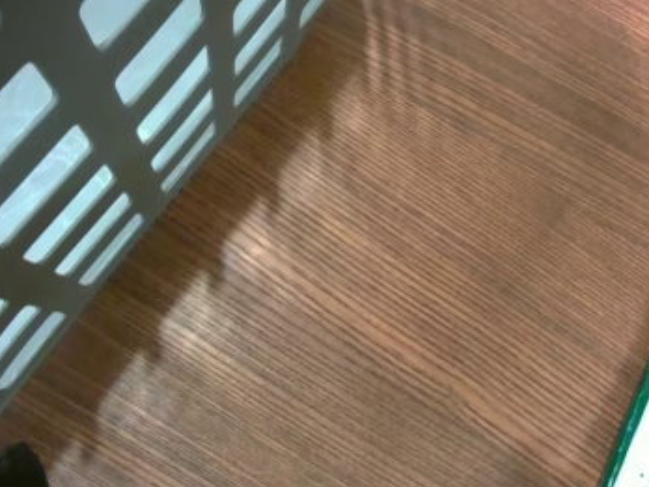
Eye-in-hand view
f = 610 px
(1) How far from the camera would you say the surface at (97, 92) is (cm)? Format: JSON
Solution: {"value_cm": 12}
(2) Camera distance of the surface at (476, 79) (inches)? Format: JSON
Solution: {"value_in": 10}
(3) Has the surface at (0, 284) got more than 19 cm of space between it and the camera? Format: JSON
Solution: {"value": false}
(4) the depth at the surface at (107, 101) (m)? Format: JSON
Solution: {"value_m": 0.13}
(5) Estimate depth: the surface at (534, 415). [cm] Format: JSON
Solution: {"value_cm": 22}
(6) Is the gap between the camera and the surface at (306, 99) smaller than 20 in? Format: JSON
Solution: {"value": true}
